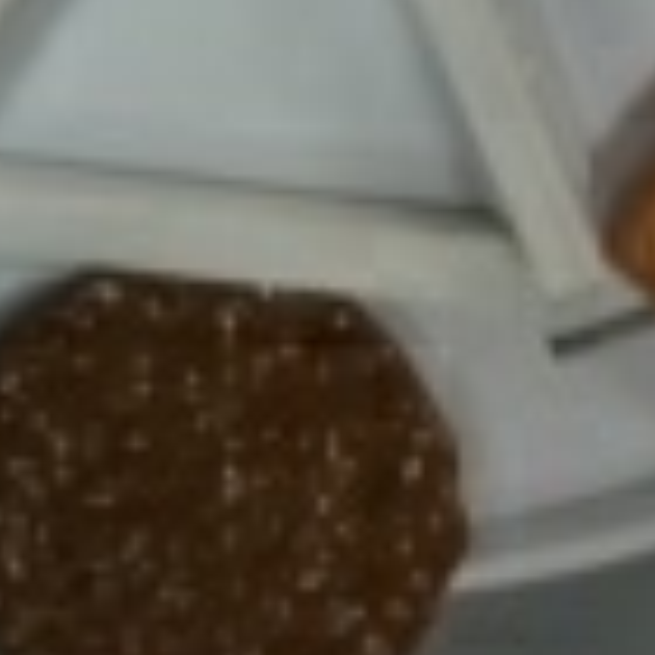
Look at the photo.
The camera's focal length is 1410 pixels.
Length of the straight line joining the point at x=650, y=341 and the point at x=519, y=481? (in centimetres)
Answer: Roughly 2.9 cm.
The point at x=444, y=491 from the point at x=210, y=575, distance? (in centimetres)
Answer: I'd say 3.5 cm.
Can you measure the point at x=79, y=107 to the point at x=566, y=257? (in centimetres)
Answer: Somewhere around 6.5 cm.
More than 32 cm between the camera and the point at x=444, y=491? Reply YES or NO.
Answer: NO
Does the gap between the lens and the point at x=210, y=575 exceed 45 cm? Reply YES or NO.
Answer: NO
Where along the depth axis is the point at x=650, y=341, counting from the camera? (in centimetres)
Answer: 19.4 cm, roughly.
